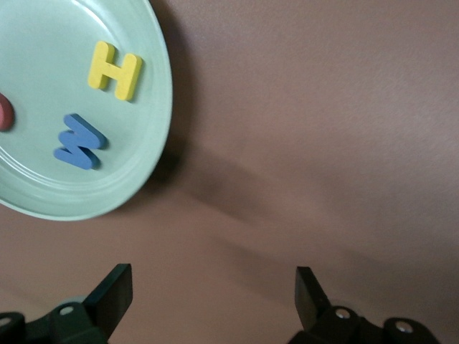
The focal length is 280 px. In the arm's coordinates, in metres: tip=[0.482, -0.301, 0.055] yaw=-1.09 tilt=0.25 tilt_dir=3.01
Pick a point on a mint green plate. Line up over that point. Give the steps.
Mint green plate: pixel (50, 37)
Spot straight below the gripper: (229, 230)
Offset right in the image ≈ -0.122 m
Offset up in the image ≈ 0.146 m
Image right, in the arm's axes = (cos(yaw), sin(yaw)) = (cos(-1.09), sin(-1.09)) = (0.462, -0.887)
Image up, in the arm's axes = (-sin(yaw), cos(yaw)) = (0.887, 0.462)
Move = offset right × image right + offset up × image up = -0.122 × (0.462, -0.887) + 0.146 × (0.887, 0.462) = (0.073, 0.176) m
Target = tip + move = (0.482, -0.301) + (0.073, 0.176) = (0.555, -0.125) m
Distance to move = √(0.073² + 0.176²) = 0.191 m
Lined up already (within 0.02 m)? 0.191 ≥ 0.02, so no
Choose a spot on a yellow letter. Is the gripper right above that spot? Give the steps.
Yellow letter: pixel (104, 69)
Spot straight below the gripper: (229, 230)
Offset right in the image ≈ -0.080 m
Offset up in the image ≈ 0.123 m
Image right, in the arm's axes = (cos(yaw), sin(yaw)) = (cos(-1.09), sin(-1.09)) = (0.462, -0.887)
Image up, in the arm's axes = (-sin(yaw), cos(yaw)) = (0.887, 0.462)
Move = offset right × image right + offset up × image up = -0.080 × (0.462, -0.887) + 0.123 × (0.887, 0.462) = (0.072, 0.128) m
Target = tip + move = (0.482, -0.301) + (0.072, 0.128) = (0.554, -0.173) m
Distance to move = √(0.072² + 0.128²) = 0.147 m
Lined up (within 0.02 m)? 0.147 ≥ 0.02, so no
